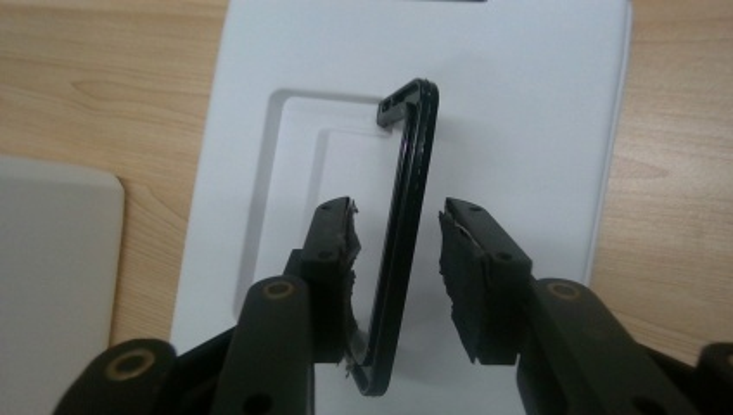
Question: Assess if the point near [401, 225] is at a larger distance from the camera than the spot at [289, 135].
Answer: No

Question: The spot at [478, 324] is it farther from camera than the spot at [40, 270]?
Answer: No

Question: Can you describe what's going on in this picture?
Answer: A black two-fingered gripper reaches in from the bottom of the view, its open jaws on either side of a long black handle-like bar. The bar is on a smooth white panel with a recessed area, which rests on a light wood-grain surface. Part of another pale, round-cornered object shows at the left edge.

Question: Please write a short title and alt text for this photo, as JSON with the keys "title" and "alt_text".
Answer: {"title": "Reaching for the Handle", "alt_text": "Open black gripper jaws around a long black handle-like bar on a white panel, with a wood-grain surface beneath."}

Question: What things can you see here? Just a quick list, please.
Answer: Black gripper, black handle-like bar, white panel, pale round-cornered object, wood-grain surface

